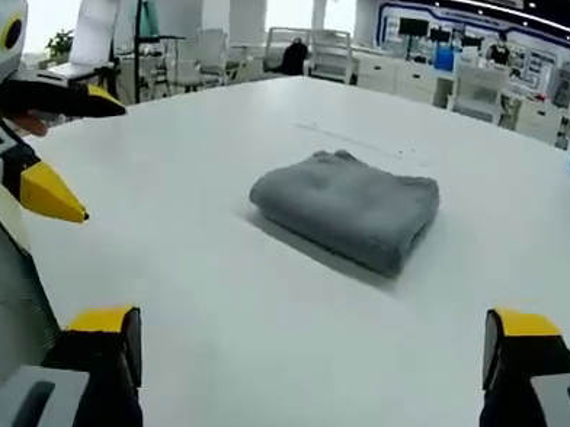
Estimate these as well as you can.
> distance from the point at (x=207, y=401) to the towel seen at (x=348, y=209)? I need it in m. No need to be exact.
0.23 m
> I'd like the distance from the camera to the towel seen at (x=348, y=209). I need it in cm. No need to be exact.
32 cm
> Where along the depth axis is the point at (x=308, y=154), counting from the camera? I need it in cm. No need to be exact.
52 cm
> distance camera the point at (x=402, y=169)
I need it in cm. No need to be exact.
50 cm
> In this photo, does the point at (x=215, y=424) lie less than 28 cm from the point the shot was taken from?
yes
